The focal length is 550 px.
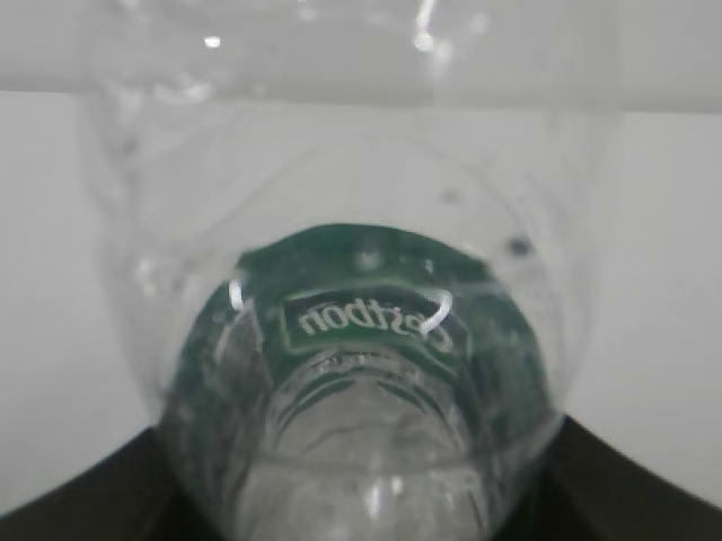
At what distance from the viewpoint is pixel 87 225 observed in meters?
0.278

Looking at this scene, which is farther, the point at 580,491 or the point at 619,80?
the point at 619,80

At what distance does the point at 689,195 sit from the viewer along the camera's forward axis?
268 millimetres

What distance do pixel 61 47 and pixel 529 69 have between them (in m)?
0.342

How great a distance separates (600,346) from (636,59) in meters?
0.232

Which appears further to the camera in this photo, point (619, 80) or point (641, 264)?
point (619, 80)

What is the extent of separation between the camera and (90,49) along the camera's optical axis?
1.346 feet

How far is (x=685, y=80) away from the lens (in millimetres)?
350

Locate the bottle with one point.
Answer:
(361, 327)

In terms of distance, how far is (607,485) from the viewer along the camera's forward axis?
2.73 inches

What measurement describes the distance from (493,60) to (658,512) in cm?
35.1

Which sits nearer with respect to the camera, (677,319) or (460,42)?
(677,319)

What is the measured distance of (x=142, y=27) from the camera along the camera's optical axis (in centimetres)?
40.4

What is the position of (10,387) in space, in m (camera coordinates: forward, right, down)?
(0.199, -0.126, 0.049)

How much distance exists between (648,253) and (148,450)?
0.219m

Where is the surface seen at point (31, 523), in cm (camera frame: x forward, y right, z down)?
(6.1, -3.7, 3.0)

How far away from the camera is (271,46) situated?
1.312ft

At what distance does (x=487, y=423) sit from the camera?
0.328 ft
